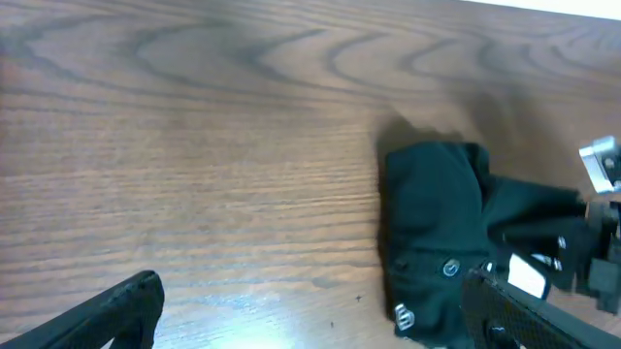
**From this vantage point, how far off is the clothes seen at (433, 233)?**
0.308 meters

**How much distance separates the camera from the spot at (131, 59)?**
0.293 meters

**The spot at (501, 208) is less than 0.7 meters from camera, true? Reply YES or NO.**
YES

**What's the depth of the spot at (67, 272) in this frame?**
0.252 meters

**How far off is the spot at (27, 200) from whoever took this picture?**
0.251 meters

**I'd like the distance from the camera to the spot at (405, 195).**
0.324 meters

